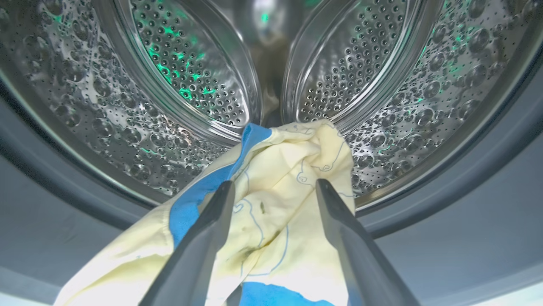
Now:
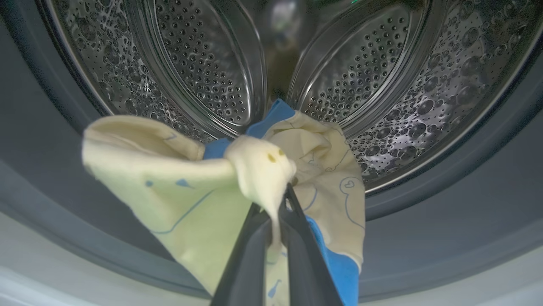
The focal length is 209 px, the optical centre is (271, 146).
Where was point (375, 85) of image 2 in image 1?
[377, 65]
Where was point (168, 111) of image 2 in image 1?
[167, 128]
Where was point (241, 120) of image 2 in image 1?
[241, 122]
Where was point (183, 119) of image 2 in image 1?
[184, 132]
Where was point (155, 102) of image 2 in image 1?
[153, 122]
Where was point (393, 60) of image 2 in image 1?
[394, 36]
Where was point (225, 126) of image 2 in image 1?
[227, 129]
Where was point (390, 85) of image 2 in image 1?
[393, 64]
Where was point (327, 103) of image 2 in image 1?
[327, 92]
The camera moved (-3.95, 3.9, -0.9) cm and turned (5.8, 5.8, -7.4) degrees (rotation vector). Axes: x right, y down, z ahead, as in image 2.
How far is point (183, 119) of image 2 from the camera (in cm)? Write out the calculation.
Same point in image 1: (184, 132)
Lens distortion: small
Without the rotation = (184, 132) rotated by (-5.8, -5.8, 7.4) degrees = (160, 140)
Disparity in x = 160 - 183 = -23 px
Pixels from centre = 160 - 271 = -111 px
Depth = (focal length × move right - pixels from centre × move ahead) / disparity = (209 × (-3.95) - (-111) × (-0.9)) / (-23) = (-825.55 - 99.9) / (-23) = -925.45 / (-23) = 40.2 cm
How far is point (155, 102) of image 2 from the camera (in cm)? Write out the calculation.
Same point in image 1: (153, 122)
Lens distortion: small
Without the rotation = (153, 122) rotated by (-5.8, -5.8, 7.4) degrees = (128, 125)
Disparity in x = 128 - 155 = -27 px
Pixels from centre = 128 - 271 = -143 px
Depth = (focal length × move right - pixels from centre × move ahead) / disparity = (209 × (-3.95) - (-143) × (-0.9)) / (-27) = (-825.55 - 128.7) / (-27) = -954.25 / (-27) = 35.3 cm
